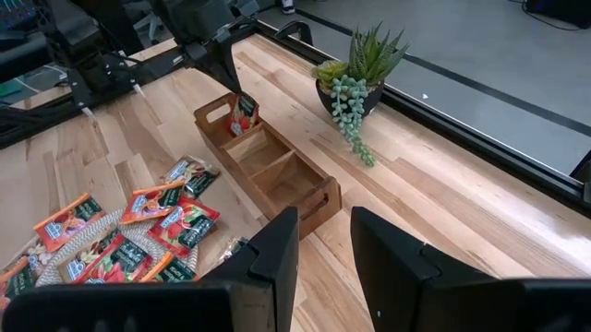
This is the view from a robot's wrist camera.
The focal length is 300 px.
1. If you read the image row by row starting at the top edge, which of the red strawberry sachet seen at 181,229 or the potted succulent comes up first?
The potted succulent
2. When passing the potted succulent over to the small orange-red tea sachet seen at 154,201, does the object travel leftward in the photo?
Yes
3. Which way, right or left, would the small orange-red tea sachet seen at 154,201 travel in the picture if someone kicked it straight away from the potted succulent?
Left
